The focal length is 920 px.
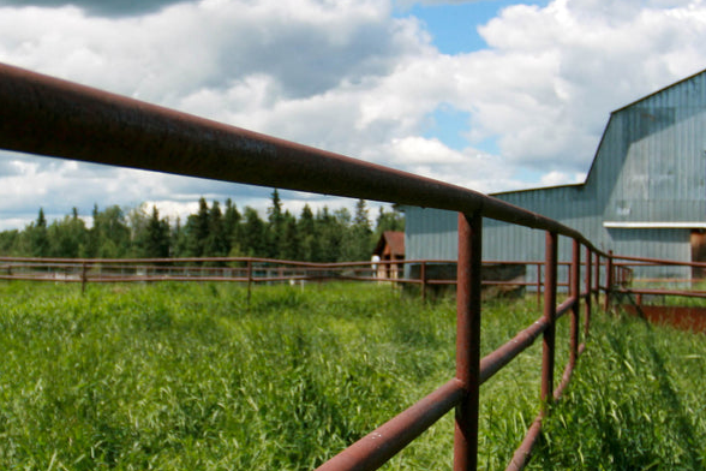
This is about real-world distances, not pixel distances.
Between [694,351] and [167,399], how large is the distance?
4088 millimetres

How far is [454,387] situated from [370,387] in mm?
2847

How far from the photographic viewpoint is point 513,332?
25.2ft

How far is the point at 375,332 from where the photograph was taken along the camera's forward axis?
8579mm

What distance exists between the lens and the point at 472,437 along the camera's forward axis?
82.4 inches

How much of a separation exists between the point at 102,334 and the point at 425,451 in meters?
4.97

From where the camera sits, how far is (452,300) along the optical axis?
13.3 m

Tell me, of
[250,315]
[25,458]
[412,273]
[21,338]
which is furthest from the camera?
[412,273]

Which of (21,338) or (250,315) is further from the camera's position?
(250,315)

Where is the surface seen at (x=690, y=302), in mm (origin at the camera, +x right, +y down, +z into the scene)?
(5767, 1188, 16759)

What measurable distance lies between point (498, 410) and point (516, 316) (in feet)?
18.6

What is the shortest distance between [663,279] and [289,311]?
1314 centimetres

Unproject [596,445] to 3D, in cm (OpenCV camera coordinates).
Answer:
(89, 79, 354)

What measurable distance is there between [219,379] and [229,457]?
1.26 m

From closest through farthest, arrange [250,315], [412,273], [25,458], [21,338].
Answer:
[25,458], [21,338], [250,315], [412,273]

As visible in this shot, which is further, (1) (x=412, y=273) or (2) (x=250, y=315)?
(1) (x=412, y=273)

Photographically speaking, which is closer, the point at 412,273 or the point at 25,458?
the point at 25,458

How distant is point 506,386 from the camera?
5.03 meters

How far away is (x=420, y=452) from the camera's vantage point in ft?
12.7

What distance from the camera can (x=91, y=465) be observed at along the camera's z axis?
354 centimetres

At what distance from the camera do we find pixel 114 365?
5794mm

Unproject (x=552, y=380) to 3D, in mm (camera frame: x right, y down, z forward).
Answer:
(780, 582, 3767)

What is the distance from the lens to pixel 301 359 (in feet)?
16.5
